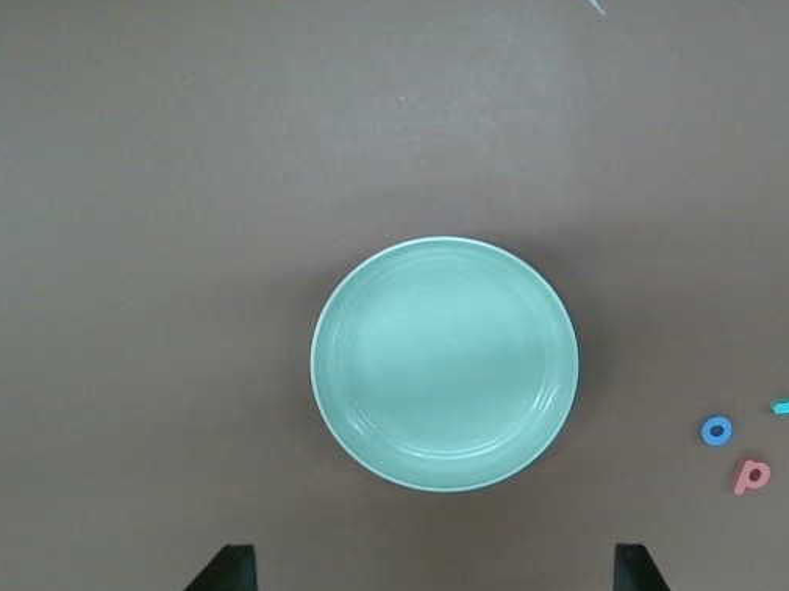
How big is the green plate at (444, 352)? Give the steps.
Actual span: about 19.6 cm
Opposite edges: (311, 364), (577, 364)
Span in pixels = 577 - 311 = 266 px
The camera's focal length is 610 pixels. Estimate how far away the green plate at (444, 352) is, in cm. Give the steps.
Depth = focal length * actual span / span in pixels = 610 * 19.6 / 266 = 44.9 cm
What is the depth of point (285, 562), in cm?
51.1
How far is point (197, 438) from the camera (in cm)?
48.1
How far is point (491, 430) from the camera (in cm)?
48.1
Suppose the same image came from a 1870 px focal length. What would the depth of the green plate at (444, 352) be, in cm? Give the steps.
Depth = focal length * actual span / span in pixels = 1870 * 19.6 / 266 = 137.8 cm
